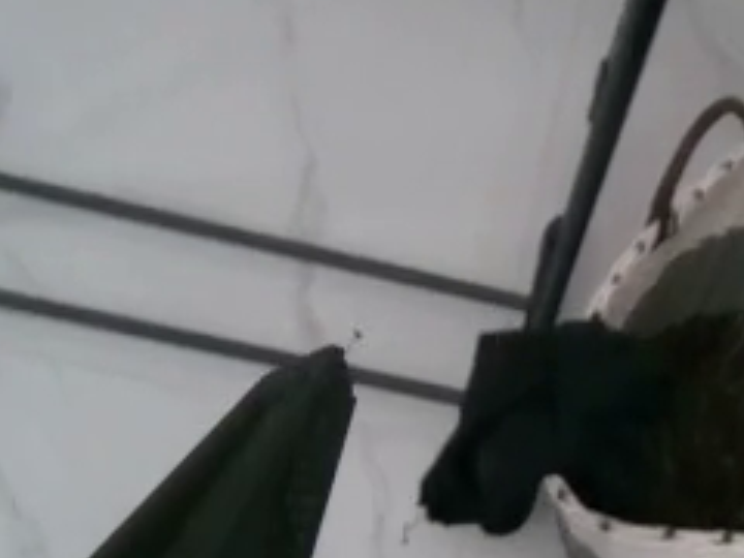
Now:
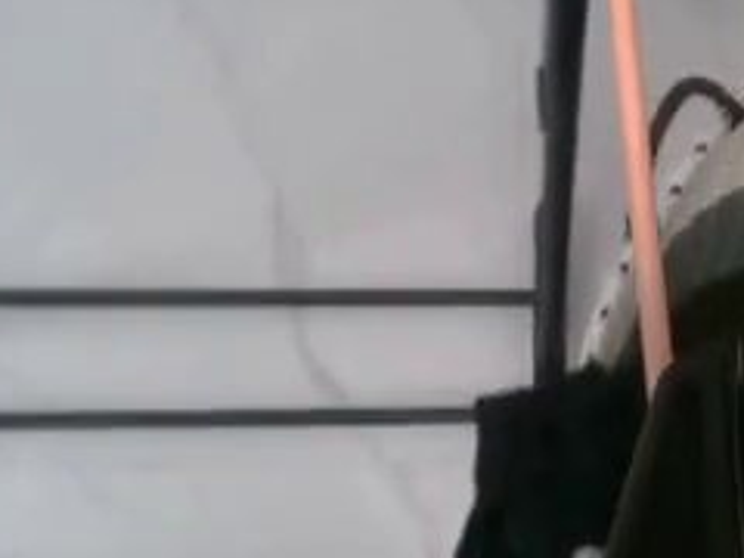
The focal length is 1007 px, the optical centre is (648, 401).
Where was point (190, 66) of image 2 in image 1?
[257, 29]
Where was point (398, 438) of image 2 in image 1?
[370, 401]
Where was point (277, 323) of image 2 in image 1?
[282, 272]
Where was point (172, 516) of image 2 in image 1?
[137, 424]
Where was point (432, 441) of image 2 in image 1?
[400, 411]
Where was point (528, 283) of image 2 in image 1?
[525, 288]
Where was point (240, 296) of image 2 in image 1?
[253, 238]
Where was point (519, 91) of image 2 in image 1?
[553, 123]
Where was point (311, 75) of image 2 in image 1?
[366, 64]
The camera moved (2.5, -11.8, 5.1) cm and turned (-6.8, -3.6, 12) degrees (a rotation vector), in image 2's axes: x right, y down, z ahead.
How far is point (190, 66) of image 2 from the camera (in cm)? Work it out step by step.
Same point in image 1: (257, 29)
Lens distortion: small
With the camera's turn undone = (257, 29) rotated by (6.8, 3.6, -12) degrees = (229, -14)
Disparity in y = -14 − 66 = -80 px
Pixels from centre = -14 − 401 = -415 px
Depth = (focal length × move down − pixels from centre × move ahead) ÷ disparity = (1007 × (-11.8) − (-415) × 5.1) ÷ (-80) = (-11882.6 − (-2116.5)) ÷ (-80) = -9766.1 ÷ (-80) = 122.1 cm
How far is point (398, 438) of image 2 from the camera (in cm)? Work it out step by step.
Same point in image 1: (370, 401)
Lens distortion: small
With the camera's turn undone = (370, 401) rotated by (6.8, 3.6, -12) degrees = (429, 334)
Disparity in y = 334 − 438 = -104 px
Pixels from centre = 334 − 401 = -67 px
Depth = (focal length × move down − pixels from centre × move ahead) ÷ disparity = (1007 × (-11.8) − (-67) × 5.1) ÷ (-104) = (-11882.6 − (-341.7)) ÷ (-104) = -11540.9 ÷ (-104) = 111.0 cm
